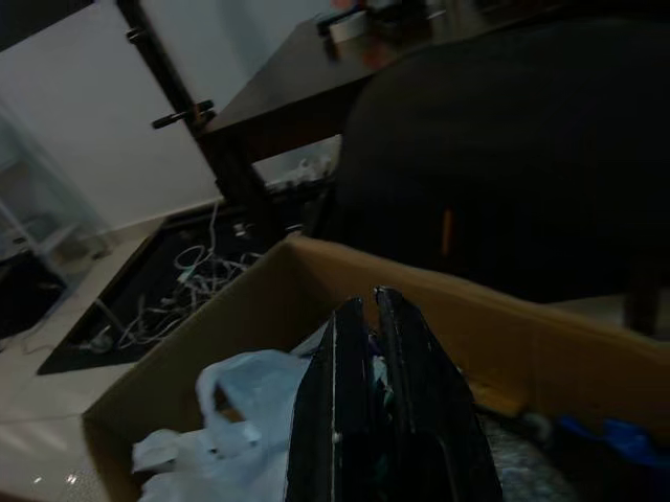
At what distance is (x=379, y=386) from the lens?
2.97 inches

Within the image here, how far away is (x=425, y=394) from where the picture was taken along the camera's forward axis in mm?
72

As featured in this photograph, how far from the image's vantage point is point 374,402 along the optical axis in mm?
72

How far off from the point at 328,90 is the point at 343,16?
414 mm

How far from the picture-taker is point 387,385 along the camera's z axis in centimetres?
7.6

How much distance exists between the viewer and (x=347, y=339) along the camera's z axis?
0.086 meters

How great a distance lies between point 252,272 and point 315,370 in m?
0.448

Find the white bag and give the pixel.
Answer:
(225, 413)

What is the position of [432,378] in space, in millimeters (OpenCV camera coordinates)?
(17, 23, 76)

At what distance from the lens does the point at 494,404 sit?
14.80 inches

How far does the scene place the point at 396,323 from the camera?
9.0 cm

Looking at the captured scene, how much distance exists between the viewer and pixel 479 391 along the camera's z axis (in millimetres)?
391

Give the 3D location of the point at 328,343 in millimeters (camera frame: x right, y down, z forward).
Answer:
(-2, 19, 88)
